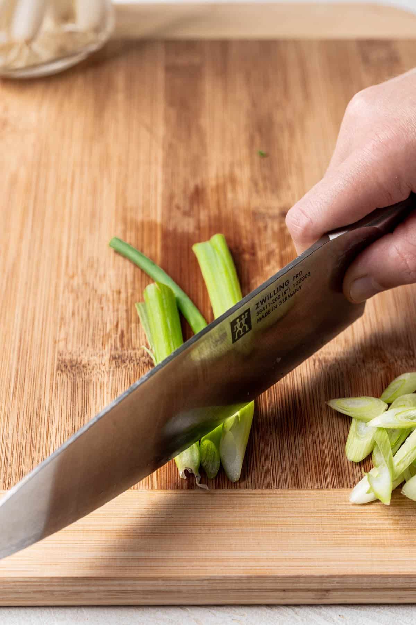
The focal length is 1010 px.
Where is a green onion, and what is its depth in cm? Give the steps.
Pixel: (220, 303)
Edge pixels: (216, 234), (231, 480)
Span in the image = √((231 − 216)² + (480 − 234)²) = 246 px
Actual span ≈ 11.8 cm
Distance = focal length × actual span ÷ span in the image = 1010 × 11.8 ÷ 246 = 48.4 cm
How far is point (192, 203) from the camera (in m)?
0.54
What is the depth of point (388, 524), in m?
0.42
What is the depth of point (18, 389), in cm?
46.3
